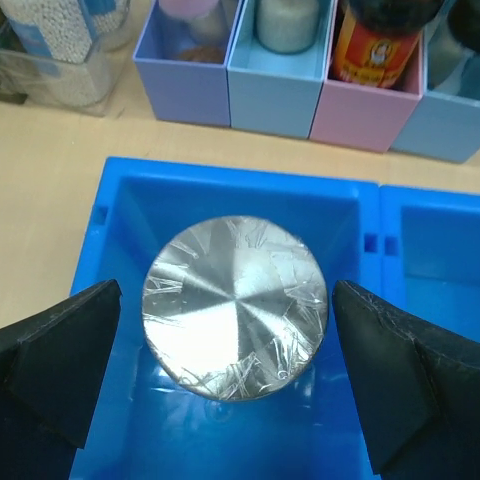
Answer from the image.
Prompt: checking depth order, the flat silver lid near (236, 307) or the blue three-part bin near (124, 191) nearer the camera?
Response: the flat silver lid

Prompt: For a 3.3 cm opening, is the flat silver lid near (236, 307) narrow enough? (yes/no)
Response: no

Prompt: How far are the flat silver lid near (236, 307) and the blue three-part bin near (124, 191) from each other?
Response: about 12 cm

